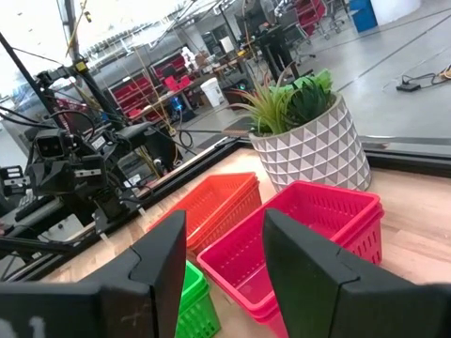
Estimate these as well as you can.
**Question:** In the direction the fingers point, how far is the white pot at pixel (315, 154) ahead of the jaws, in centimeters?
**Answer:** 26.8 cm

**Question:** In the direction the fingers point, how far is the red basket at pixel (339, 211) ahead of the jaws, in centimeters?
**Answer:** 18.8 cm

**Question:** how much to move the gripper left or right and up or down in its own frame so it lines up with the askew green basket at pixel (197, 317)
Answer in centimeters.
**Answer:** Left: 0.7 cm, down: 18.3 cm

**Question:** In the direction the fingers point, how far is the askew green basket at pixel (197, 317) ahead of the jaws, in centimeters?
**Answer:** 13.1 cm

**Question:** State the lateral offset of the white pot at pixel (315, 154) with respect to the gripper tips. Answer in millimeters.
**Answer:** Right: 141 mm

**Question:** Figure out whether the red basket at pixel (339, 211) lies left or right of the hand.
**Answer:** Right

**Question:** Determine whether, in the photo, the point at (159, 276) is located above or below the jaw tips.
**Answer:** Below

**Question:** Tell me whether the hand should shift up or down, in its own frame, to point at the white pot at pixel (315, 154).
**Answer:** Down

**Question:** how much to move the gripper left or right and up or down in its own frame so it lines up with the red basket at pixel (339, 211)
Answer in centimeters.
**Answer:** Right: 14.3 cm, down: 9.7 cm

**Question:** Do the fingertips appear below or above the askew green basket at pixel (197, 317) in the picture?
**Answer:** Above

